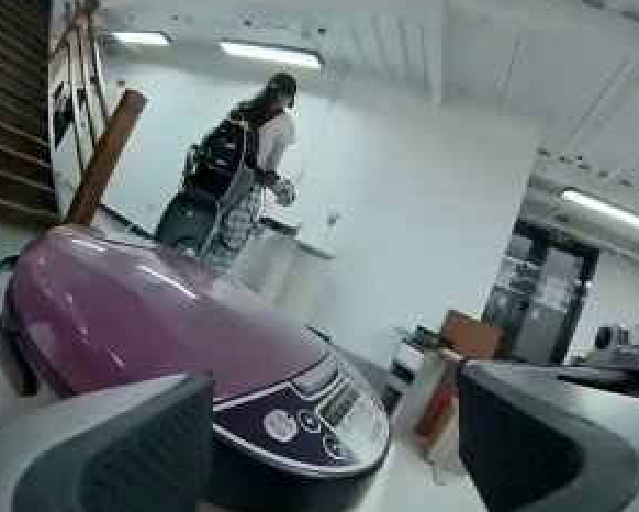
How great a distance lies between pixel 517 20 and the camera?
1.42m

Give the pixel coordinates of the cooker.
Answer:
[161,346]

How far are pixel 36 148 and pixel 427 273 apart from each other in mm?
3514

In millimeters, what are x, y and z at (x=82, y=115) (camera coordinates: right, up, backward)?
(-2316, 1289, -2654)

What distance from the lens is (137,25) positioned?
3685mm

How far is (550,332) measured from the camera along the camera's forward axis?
4.54 metres

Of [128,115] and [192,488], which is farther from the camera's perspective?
[128,115]

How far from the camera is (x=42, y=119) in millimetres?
2461

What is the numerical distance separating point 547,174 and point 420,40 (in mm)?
2047

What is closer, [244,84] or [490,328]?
[490,328]

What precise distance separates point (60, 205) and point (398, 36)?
3.04 meters

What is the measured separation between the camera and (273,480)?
169mm

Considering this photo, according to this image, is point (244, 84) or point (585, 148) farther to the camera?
point (244, 84)

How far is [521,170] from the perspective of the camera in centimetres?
244.4

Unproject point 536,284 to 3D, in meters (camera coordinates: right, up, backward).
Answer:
(3.385, -0.525, -4.651)

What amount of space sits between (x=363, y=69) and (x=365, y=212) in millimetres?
1478

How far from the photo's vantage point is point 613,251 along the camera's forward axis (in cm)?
410.3

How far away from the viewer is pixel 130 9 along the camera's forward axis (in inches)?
129.82
